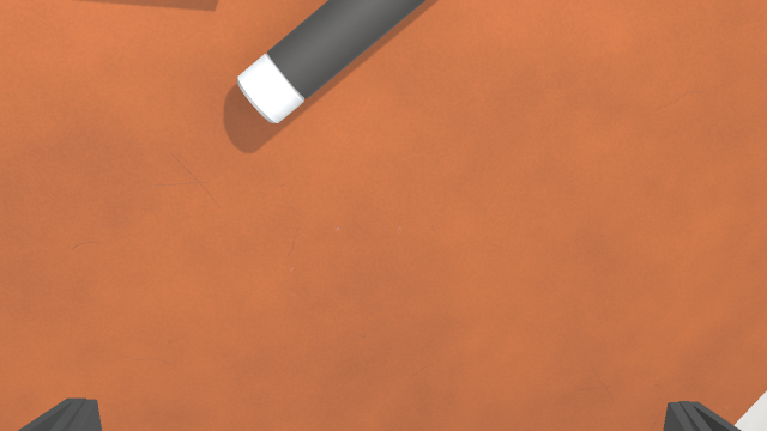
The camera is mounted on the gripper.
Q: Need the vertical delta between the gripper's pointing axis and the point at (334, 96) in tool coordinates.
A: up: 25 mm
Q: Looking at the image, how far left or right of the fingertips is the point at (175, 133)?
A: left: 56 mm
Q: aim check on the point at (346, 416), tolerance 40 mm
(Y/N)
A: N
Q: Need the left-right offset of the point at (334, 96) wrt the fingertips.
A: left: 13 mm
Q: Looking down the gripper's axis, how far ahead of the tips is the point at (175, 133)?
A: 102 mm
